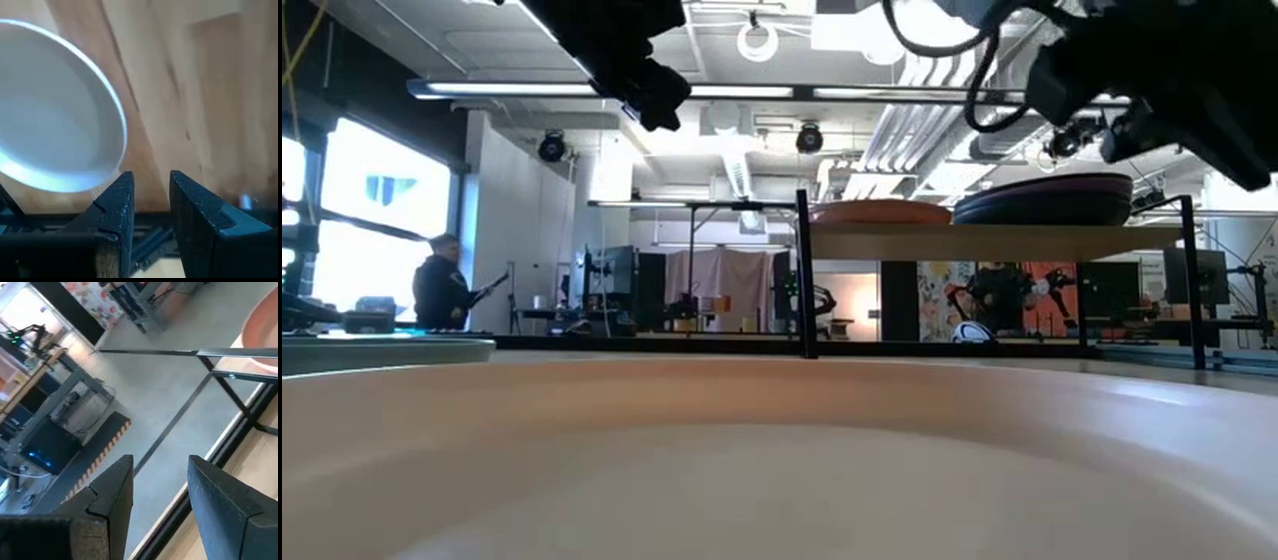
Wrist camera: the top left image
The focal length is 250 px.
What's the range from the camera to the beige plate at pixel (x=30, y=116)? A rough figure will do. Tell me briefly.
Approximately 26 centimeters.
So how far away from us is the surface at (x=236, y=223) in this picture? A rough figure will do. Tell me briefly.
Around 6 centimeters.
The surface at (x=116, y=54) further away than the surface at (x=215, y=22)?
yes
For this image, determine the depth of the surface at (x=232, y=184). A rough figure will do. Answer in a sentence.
It's about 27 centimeters away.
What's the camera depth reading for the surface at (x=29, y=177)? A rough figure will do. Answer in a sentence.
The camera is 31 centimeters from the surface at (x=29, y=177).
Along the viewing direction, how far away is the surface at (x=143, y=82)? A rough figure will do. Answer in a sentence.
It's about 21 centimeters away.
